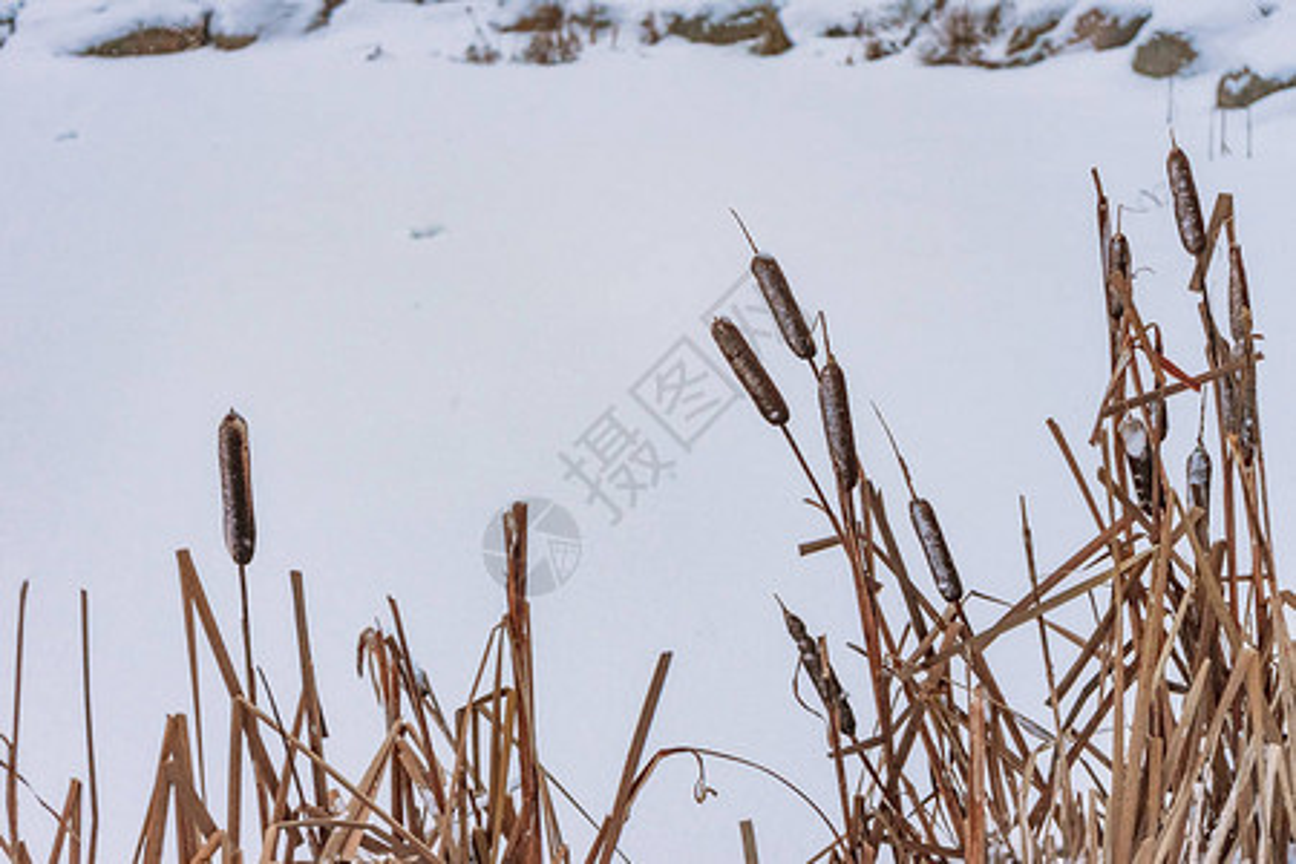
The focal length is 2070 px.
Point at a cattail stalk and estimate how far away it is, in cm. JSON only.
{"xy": [240, 519], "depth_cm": 115.5}
